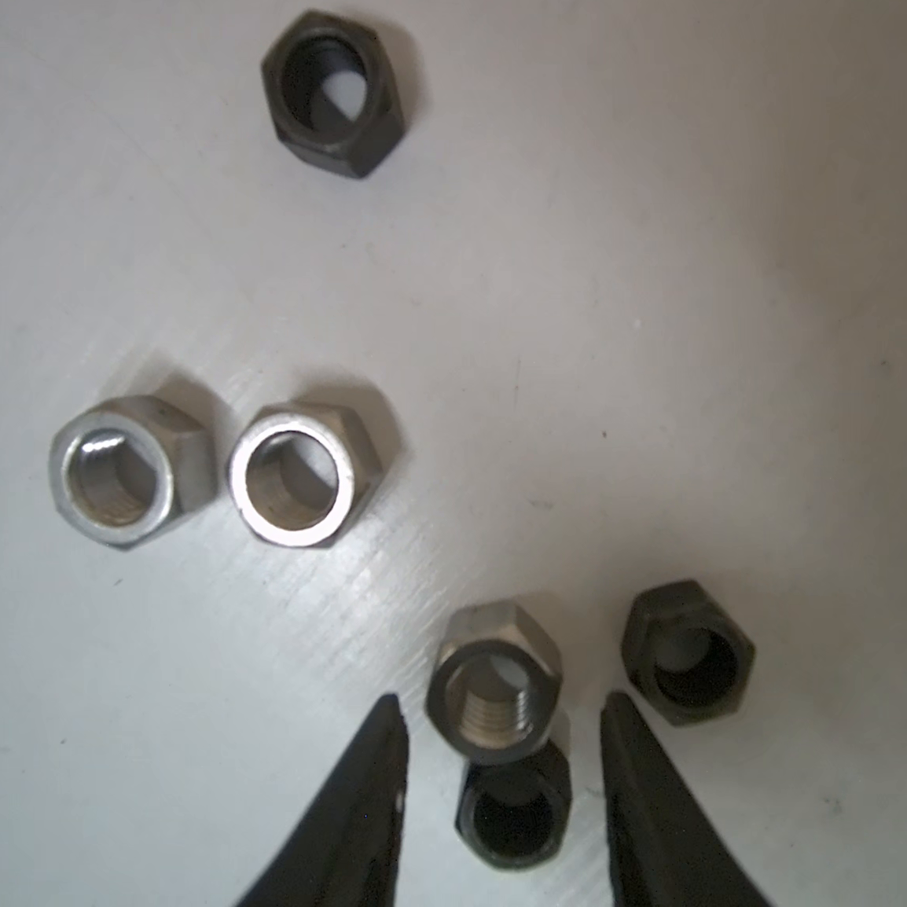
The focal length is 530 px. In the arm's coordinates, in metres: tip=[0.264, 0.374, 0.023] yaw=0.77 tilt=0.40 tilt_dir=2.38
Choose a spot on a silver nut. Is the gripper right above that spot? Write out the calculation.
Silver nut: pixel (133, 489)
Going straight down, the gripper lands at: (500, 702)
Error right in the image ≈ -0.072 m
Error up in the image ≈ 0.038 m
Image right, in the arm's axes = (cos(yaw), sin(yaw)) = (cos(0.77), sin(0.77)) = (0.718, 0.696)
Image up, in the arm's axes = (-sin(yaw), cos(yaw)) = (-0.696, 0.718)
Move = error right × image right + error up × image up = -0.072 × (0.718, 0.696) + 0.038 × (-0.696, 0.718) = (-0.078, -0.023) m
New position = tip + move = (0.264, 0.374) + (-0.078, -0.023) = (0.186, 0.351) m
Length of the move = √((-0.078)² + (-0.023)²) = 0.081 m
Lined up (within 0.02 m)? 0.081 ≥ 0.02, so no
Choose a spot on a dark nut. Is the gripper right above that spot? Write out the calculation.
Dark nut: pixel (688, 653)
Going straight down, the gripper lands at: (500, 702)
Error right in the image ≈ 0.037 m
Error up in the image ≈ 0.007 m
Image right, in the arm's axes = (cos(yaw), sin(yaw)) = (cos(0.77), sin(0.77)) = (0.718, 0.696)
Image up, in the arm's axes = (-sin(yaw), cos(yaw)) = (-0.696, 0.718)
Move = error right × image right + error up × image up = 0.037 × (0.718, 0.696) + 0.007 × (-0.696, 0.718) = (0.022, 0.031) m
New position = tip + move = (0.264, 0.374) + (0.022, 0.031) = (0.286, 0.405) m
Length of the move = √(0.022² + 0.031²) = 0.038 m
Lined up (within 0.02 m)? 0.038 ≥ 0.02, so no
